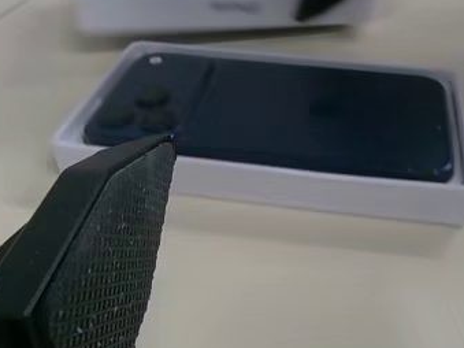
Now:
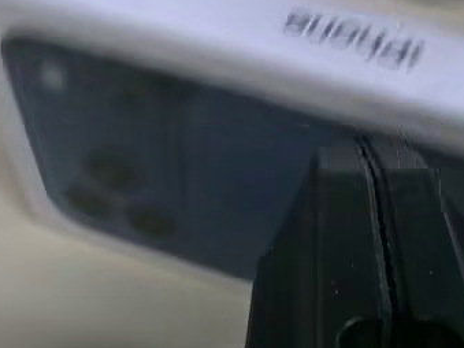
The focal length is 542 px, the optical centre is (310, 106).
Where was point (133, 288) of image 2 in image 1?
hidden
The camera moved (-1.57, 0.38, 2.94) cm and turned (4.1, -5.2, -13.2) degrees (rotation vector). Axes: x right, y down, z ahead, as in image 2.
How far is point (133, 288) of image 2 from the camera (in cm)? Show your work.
Same point in image 1: hidden, so can't triangulate
Estimated depth: about 16.6 cm
